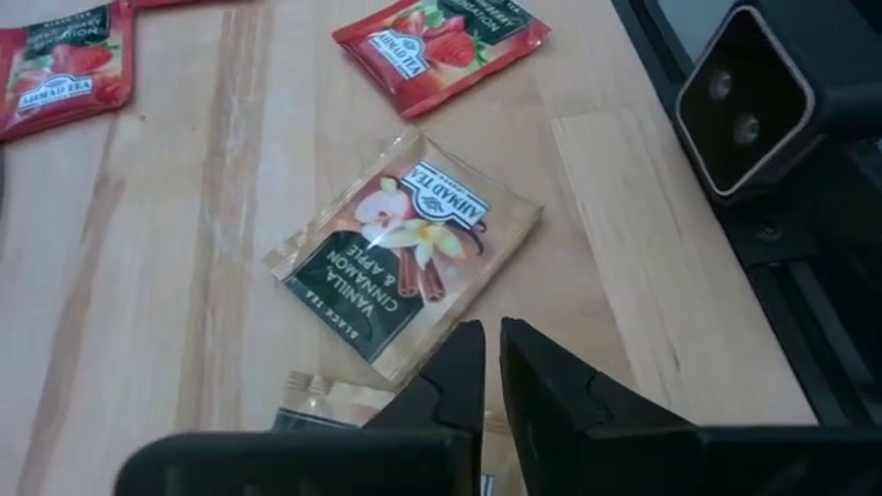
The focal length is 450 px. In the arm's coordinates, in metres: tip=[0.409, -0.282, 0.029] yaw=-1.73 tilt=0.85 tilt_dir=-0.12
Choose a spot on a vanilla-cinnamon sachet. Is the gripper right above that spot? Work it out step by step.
Vanilla-cinnamon sachet: pixel (401, 251)
Spot straight below the gripper: (482, 357)
Offset right in the image ≈ -0.025 m
Offset up in the image ≈ 0.034 m
Image right, in the arm's axes = (cos(yaw), sin(yaw)) = (cos(-1.73), sin(-1.73)) = (-0.159, -0.987)
Image up, in the arm's axes = (-sin(yaw), cos(yaw)) = (0.987, -0.159)
Move = offset right × image right + offset up × image up = -0.025 × (-0.159, -0.987) + 0.034 × (0.987, -0.159) = (0.038, 0.019) m
Goal = tip + move = (0.409, -0.282) + (0.038, 0.019) = (0.447, -0.263) m
Length of the move = √(0.038² + 0.019²) = 0.042 m
Lined up (within 0.02 m)? 0.042 ≥ 0.02, so no
